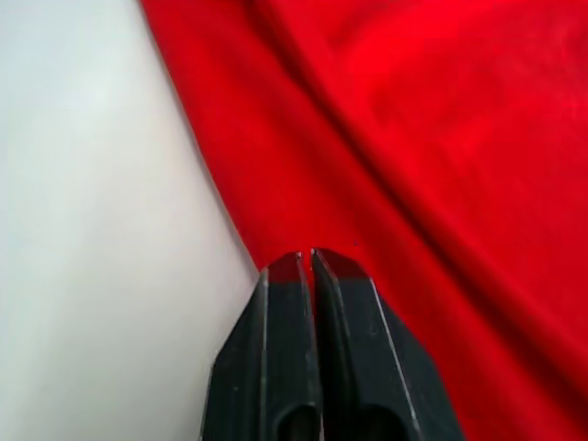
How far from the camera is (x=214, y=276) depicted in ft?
0.373

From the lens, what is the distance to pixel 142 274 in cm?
11.6

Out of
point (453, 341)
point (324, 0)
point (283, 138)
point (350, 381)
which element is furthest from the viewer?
point (324, 0)

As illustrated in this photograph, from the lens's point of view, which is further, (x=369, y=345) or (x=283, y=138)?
(x=283, y=138)

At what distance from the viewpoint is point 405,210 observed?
124 mm

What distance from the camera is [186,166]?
137 millimetres

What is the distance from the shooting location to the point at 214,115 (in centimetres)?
14.9

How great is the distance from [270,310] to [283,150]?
0.079m

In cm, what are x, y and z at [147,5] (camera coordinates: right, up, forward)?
(-6.7, 9.9, 19.3)

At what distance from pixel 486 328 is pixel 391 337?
0.159 ft

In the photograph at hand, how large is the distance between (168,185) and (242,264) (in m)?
0.037

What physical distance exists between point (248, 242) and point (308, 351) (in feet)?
0.195

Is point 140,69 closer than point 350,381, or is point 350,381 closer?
point 350,381

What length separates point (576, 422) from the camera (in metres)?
0.089

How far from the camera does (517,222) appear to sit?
127mm

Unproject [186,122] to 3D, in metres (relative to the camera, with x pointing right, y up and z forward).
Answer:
(-0.038, 0.034, 0.150)

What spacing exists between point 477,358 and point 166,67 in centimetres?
15.2

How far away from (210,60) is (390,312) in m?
0.135

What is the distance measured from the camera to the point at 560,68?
17.7 centimetres

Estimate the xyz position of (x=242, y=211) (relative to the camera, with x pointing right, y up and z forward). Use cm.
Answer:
(-1.5, 0.2, 12.3)

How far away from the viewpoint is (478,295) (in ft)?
0.351

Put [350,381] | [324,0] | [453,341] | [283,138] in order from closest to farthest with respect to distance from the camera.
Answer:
[350,381], [453,341], [283,138], [324,0]
